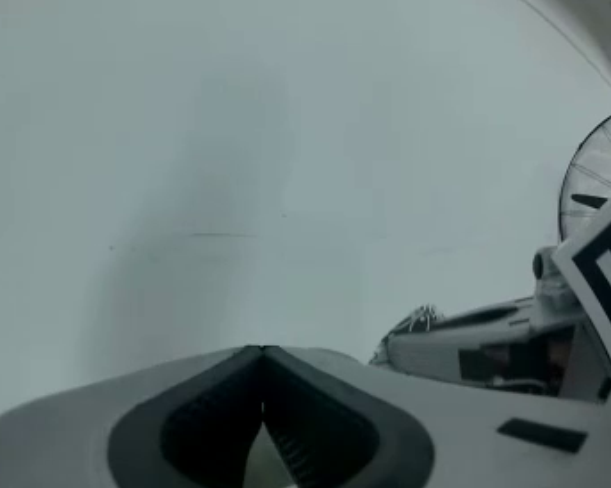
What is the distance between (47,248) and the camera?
369 mm

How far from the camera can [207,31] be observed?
453 millimetres

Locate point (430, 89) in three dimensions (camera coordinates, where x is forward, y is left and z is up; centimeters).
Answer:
(65.7, -35.9, 41.4)

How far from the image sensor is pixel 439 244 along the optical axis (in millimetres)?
671

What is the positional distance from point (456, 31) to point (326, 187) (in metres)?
0.777

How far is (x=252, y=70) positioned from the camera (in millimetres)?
492

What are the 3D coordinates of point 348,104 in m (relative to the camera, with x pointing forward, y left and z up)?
(0.571, -0.106, 0.317)

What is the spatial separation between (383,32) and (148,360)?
0.969 m

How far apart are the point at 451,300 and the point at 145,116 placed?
2.778 ft

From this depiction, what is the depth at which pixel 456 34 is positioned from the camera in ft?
2.322

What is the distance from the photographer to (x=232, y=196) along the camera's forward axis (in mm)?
493

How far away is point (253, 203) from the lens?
0.508m

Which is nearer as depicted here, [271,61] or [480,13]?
[271,61]

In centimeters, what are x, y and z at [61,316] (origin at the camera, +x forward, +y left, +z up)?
(38.2, 45.3, -15.3)

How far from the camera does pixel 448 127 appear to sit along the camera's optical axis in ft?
2.226

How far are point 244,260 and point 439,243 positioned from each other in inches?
19.12

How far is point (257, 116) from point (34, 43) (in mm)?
561

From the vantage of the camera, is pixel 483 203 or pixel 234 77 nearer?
pixel 234 77

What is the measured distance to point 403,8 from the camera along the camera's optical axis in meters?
0.631

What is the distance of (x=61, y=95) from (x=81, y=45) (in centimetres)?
12.8
